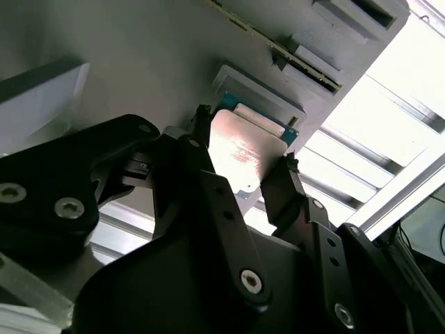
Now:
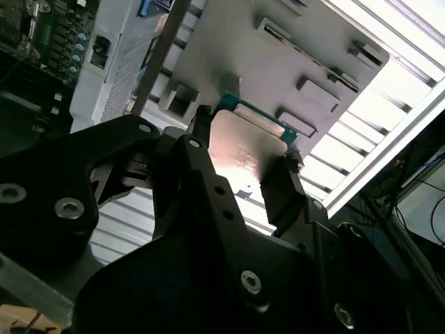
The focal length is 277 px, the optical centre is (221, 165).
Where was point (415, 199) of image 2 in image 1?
[421, 216]
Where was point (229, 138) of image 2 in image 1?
moved
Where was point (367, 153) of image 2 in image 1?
[362, 203]
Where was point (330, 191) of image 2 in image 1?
hidden
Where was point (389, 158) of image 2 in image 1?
[401, 214]
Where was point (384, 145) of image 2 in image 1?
[394, 190]
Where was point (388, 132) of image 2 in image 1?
[402, 169]
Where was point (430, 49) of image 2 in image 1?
out of view
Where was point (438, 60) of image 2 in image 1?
out of view
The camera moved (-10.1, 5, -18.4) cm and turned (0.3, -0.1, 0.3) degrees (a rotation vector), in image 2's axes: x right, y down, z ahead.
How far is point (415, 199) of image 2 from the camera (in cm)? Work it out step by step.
In image 1: (421, 216)
Lens distortion: small
Without the rotation = (421, 216) rotated by (-0.3, 0.1, -0.3) degrees = (422, 217)
Shift in y = 217 - 199 = 18 px
Pixels from centre = 217 - 165 = 52 px
Depth = (focal length × move down - pixels from centre × move ahead) / shift = (277 × 5 - 52 × (-18.4)) / 18 = (1385 - (-956.8)) / 18 = 2341.8 / 18 = 130.1 cm
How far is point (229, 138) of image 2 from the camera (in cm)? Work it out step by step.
In image 1: it moved, so can't triangulate
Depth by eye ≈ 14.6 cm
